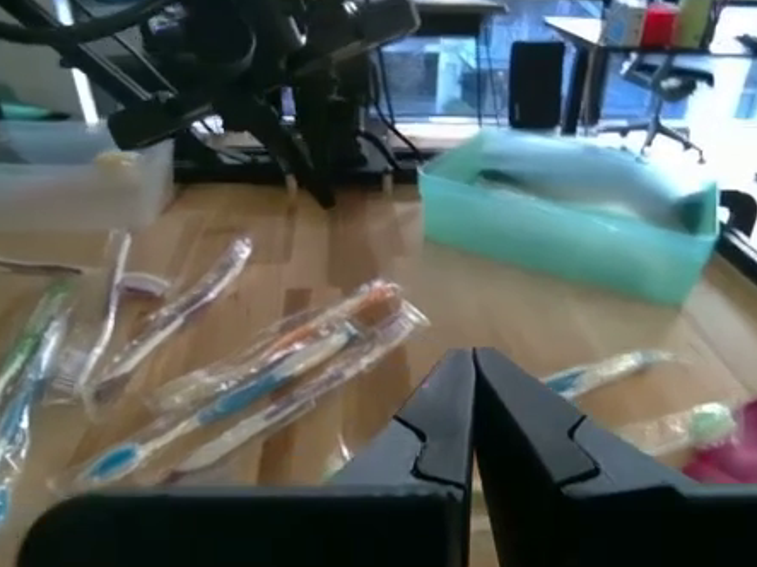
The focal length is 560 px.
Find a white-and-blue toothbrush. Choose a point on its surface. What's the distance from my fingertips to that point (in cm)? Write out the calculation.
Where the fingertips would meet: at (481, 364), depth ≈ 10.9 cm
White-and-blue toothbrush: at (120, 460), depth ≈ 27.6 cm
Forward = object depth - fingertip depth = 27.6 - 10.9 = 16.7 cm
Right of the fingertips ≈ -16.5 cm
Down from the fingertips ≈ 7.7 cm
Total distance = √(forward² + right² + down²) = √(16.7² + (-16.5)² + 7.7²) = 24.7 cm
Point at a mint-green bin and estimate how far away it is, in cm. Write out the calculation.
Location: (580, 243)
Opposite edges: (423, 169), (714, 246)
Size in the image = √((714 - 423)² + (246 - 169)²) = 301 px
True size ≈ 25.4 cm
Distance from the camera = focal length × true size / size in the image = 560 × 25.4 / 301 = 47.3 cm
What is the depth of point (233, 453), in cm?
29.7
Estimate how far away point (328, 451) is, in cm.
30.4
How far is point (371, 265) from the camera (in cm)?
48.2
